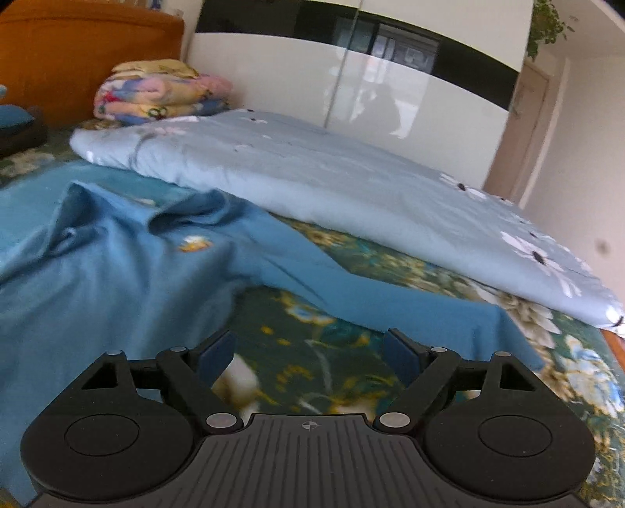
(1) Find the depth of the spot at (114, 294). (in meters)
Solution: 0.243m.
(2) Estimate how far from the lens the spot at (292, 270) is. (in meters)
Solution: 0.312m.
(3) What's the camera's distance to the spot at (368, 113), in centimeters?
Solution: 150.7cm.
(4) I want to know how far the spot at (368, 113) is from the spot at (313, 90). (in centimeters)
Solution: 35.6cm.
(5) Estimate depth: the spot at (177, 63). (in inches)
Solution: 40.2in.
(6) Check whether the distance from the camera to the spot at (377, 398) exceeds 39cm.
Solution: No.
